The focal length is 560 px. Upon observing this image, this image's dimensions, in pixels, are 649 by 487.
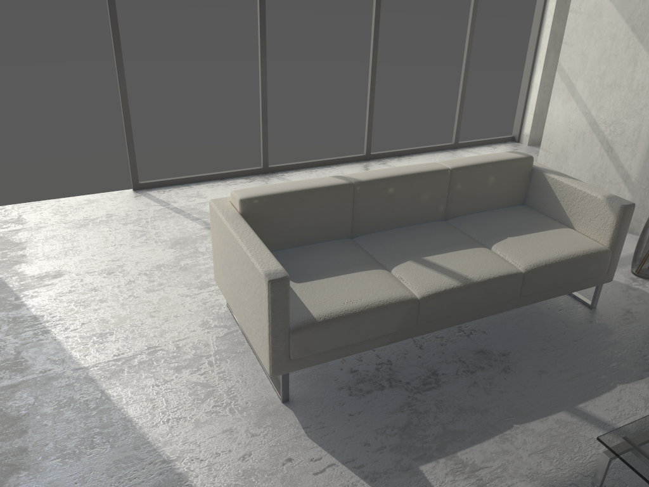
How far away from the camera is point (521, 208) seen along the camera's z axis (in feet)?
10.3

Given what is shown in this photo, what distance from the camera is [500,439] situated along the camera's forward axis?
2.13 m

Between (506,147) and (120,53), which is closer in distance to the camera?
(120,53)

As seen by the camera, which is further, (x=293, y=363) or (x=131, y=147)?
(x=131, y=147)

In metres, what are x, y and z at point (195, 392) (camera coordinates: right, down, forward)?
(-0.53, 0.61, 2.30)

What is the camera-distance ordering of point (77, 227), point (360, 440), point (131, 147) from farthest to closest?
point (131, 147) > point (77, 227) > point (360, 440)

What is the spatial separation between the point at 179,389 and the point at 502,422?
1.31 metres

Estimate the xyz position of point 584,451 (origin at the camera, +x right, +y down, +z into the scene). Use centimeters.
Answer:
(96, 77, 209)

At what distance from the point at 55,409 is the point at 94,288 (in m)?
0.91

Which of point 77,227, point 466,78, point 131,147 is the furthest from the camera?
point 466,78

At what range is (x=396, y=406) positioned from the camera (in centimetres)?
227

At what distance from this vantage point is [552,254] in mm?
2664

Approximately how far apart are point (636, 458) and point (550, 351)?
82 centimetres

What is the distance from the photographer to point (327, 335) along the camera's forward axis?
217 cm

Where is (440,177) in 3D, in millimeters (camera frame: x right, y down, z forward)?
(596, -336, 2879)

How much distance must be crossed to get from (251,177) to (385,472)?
2998mm

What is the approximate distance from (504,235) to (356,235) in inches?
29.4

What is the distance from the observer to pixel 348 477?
195cm

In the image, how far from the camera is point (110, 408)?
2.21 m

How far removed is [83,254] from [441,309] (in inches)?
84.1

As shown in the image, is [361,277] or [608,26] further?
[608,26]

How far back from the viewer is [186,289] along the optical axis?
3005mm

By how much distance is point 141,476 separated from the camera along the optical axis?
1.93 meters
